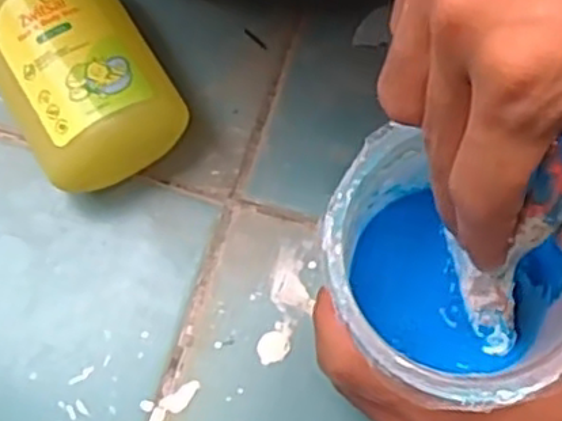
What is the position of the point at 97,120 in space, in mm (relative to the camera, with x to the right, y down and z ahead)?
(-83, -41, 386)

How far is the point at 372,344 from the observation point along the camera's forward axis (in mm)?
255

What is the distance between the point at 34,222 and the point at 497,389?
262mm

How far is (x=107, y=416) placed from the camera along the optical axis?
401 millimetres

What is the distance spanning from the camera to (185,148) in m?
0.436

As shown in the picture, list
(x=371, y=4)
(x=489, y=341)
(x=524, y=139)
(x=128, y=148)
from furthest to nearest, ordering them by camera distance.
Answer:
1. (x=371, y=4)
2. (x=128, y=148)
3. (x=489, y=341)
4. (x=524, y=139)

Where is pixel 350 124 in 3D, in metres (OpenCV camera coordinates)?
(0.037, -0.045, 0.436)

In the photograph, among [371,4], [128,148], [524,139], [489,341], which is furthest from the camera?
[371,4]

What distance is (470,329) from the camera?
1.012ft

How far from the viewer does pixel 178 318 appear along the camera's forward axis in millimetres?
415

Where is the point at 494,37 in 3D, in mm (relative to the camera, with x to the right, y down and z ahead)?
(47, -38, 182)

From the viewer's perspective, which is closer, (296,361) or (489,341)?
(489,341)

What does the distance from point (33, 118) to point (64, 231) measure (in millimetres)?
62

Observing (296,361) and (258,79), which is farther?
(258,79)

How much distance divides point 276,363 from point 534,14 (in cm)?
26.1

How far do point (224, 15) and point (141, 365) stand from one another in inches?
7.41

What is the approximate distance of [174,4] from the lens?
45.6 centimetres

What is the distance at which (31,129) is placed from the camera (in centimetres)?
39.6

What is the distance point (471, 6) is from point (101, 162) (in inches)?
9.70

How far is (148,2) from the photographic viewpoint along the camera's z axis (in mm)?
457

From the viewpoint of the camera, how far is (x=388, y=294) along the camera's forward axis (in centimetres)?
31.3

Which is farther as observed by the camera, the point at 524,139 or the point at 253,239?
the point at 253,239

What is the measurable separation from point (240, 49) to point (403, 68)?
23.8cm
